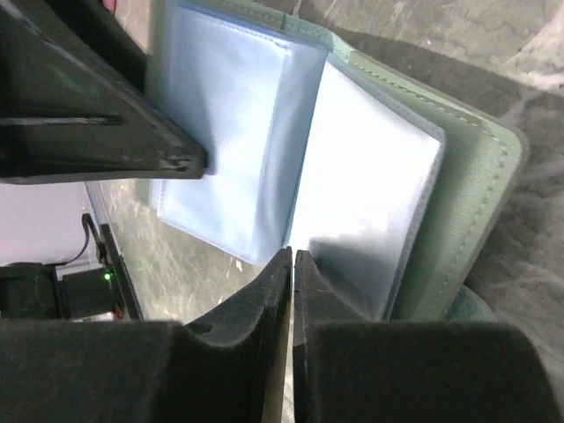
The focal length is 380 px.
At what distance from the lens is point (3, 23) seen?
0.136 m

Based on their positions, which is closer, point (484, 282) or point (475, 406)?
point (475, 406)

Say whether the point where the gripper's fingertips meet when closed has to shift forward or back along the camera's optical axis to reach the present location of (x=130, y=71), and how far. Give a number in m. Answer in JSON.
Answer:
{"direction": "forward", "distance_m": 0.020}

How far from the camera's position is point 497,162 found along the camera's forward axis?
83 mm

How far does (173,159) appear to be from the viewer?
158 millimetres

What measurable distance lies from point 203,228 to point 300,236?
5.0 centimetres

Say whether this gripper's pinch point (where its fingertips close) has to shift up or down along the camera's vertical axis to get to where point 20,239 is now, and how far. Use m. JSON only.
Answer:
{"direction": "down", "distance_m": 0.035}

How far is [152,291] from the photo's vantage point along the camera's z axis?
406 mm

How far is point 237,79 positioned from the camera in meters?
0.141

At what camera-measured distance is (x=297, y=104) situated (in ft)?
0.441

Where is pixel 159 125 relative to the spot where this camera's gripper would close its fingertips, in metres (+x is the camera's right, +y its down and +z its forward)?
(-0.052, -0.051, 0.003)

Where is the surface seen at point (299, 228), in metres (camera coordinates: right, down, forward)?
(0.007, 0.007, 0.149)

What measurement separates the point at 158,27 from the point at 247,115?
5.1cm

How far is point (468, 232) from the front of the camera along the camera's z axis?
9.1cm

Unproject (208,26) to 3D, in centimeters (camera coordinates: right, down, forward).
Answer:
(-2.7, -6.7, 14.0)

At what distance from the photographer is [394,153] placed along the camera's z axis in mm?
101

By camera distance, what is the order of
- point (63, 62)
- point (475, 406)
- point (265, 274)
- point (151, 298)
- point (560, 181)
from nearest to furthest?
point (475, 406) < point (560, 181) < point (265, 274) < point (63, 62) < point (151, 298)

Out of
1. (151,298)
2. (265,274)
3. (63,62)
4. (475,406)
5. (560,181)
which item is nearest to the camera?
(475,406)

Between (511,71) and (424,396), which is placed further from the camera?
(511,71)

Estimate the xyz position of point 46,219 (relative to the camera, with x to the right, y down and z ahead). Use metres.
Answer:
(-0.454, 0.016, 0.766)

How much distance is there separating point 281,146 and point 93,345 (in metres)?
0.116

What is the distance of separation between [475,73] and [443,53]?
0.011 meters

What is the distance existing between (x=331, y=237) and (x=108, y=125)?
0.317ft

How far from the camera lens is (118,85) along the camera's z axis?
5.78 inches

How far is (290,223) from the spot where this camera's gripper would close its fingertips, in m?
0.015

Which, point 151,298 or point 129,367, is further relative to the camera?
point 151,298

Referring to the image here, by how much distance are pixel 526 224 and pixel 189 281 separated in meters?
0.250
